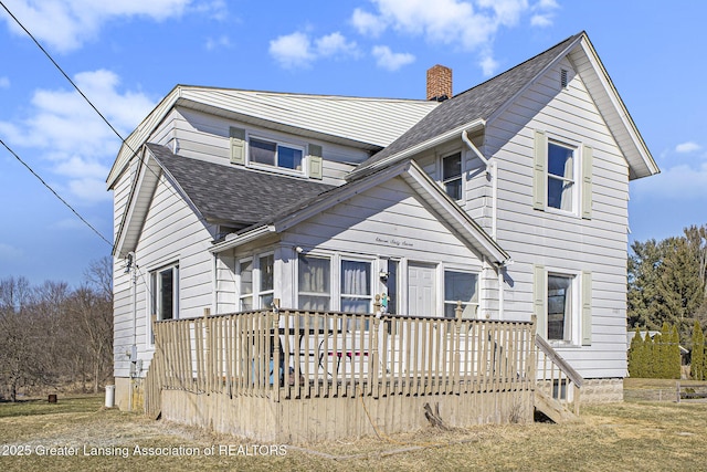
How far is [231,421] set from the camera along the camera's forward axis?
942cm

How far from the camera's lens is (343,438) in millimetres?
8992

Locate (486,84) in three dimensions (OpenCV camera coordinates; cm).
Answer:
(345, -392, 1772)

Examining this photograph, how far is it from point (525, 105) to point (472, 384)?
7.16 m

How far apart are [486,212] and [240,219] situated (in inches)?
212

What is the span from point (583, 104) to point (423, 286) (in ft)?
22.7

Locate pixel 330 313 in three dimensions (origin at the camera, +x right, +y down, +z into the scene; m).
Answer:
(-0.30, 1.03, 9.10)

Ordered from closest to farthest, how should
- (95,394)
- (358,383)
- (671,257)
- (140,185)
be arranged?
(358,383), (140,185), (95,394), (671,257)

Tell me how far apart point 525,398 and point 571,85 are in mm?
8350

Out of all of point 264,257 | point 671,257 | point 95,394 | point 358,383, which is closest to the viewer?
point 358,383

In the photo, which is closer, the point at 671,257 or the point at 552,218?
the point at 552,218

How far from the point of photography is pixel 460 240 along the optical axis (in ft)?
43.7

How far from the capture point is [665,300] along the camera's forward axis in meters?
44.5

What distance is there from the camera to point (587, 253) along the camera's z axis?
16141mm

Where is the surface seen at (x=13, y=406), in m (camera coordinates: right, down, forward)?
(-9.50, 4.76, 19.14)

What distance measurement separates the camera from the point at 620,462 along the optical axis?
8164mm

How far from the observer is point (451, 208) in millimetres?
12602

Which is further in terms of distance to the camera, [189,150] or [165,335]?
[189,150]

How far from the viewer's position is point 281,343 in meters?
9.48

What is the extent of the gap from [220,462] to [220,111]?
9649 millimetres

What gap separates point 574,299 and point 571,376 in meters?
4.20

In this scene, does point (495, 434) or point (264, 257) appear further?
point (264, 257)

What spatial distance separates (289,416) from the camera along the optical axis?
8570mm
